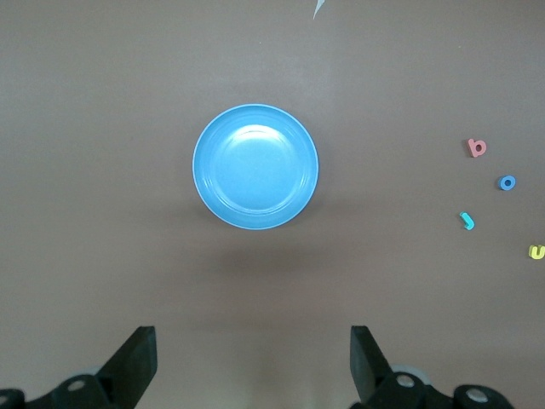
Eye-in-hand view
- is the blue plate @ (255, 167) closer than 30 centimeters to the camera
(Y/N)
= N.
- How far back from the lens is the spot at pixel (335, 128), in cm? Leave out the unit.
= 53.4
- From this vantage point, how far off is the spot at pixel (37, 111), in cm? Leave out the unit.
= 51.9
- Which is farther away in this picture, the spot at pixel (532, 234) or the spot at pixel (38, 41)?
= spot at pixel (532, 234)
